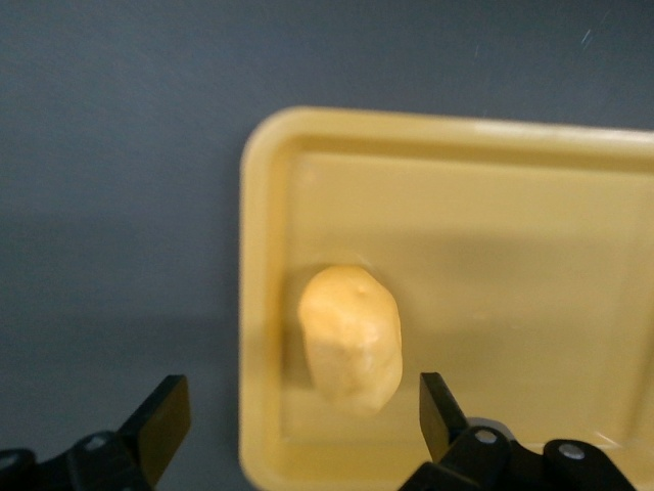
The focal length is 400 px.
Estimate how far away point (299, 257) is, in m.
0.270
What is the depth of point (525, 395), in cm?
30.5
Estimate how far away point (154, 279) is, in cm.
27.3
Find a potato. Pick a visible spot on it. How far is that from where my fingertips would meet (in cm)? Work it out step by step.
Where the fingertips would meet: pixel (305, 399), depth ≈ 16.4 cm
Potato: pixel (348, 314), depth ≈ 23.0 cm
Ahead = object depth − fingertip depth = 23.0 − 16.4 = 6.6 cm
Right of the fingertips ≈ 2.1 cm
Down from the fingertips ≈ -2.5 cm
Distance = √(ahead² + right² + down²) = √(6.6² + 2.1² + (-2.5)²) = 7.4 cm
